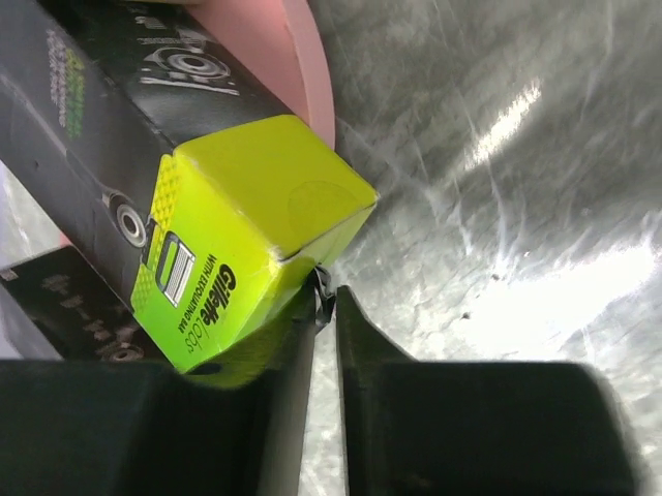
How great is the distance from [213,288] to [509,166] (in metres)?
0.110

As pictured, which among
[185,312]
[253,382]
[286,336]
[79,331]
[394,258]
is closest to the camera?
[253,382]

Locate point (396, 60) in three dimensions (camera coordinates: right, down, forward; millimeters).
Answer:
(22, -69, 151)

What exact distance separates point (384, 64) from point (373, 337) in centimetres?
10.9

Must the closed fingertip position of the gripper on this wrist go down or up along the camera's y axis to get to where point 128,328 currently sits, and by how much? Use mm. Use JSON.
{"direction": "down", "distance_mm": 44}

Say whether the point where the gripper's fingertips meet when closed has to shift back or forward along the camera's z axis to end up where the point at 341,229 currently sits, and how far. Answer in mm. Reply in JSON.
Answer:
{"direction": "back", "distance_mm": 24}

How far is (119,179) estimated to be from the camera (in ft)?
0.435

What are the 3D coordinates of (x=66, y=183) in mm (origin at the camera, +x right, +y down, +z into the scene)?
(-106, -24, 157)

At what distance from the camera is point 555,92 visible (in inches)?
5.01

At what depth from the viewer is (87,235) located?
0.165 metres

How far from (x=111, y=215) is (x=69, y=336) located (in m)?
0.187

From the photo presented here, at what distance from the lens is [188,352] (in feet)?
0.512

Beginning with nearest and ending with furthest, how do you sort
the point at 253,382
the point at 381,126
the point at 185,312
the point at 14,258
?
1. the point at 253,382
2. the point at 185,312
3. the point at 381,126
4. the point at 14,258

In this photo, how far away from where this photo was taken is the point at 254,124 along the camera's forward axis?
12.8 centimetres

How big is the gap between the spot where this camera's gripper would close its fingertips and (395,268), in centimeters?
5.2

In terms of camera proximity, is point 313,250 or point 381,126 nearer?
point 313,250

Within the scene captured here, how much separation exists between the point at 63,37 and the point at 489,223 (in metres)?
0.157

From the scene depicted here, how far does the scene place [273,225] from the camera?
108 millimetres

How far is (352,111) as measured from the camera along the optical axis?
0.558 ft

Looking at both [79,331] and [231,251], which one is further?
[79,331]

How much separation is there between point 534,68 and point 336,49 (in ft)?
0.248

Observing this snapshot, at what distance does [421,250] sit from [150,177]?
4.37 inches

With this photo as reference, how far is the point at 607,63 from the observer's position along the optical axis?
0.117 meters

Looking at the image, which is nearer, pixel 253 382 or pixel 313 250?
pixel 253 382

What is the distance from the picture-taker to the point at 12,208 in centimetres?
46.6

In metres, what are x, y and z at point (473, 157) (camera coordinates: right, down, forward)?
(0.050, -0.033, 0.150)

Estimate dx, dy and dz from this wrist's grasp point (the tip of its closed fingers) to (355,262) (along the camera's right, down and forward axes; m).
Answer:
(0.014, -0.010, 0.053)
